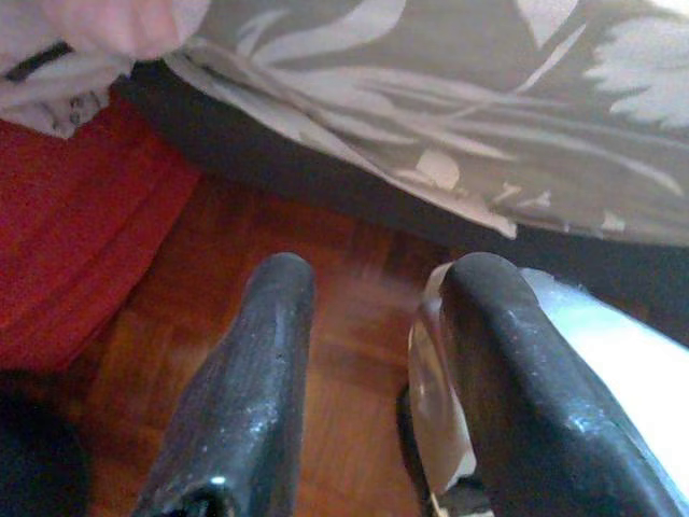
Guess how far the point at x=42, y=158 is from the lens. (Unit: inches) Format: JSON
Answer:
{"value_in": 13.8}
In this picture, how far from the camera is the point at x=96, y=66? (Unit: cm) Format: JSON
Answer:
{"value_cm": 28.7}
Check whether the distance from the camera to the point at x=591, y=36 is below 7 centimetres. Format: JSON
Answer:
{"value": false}
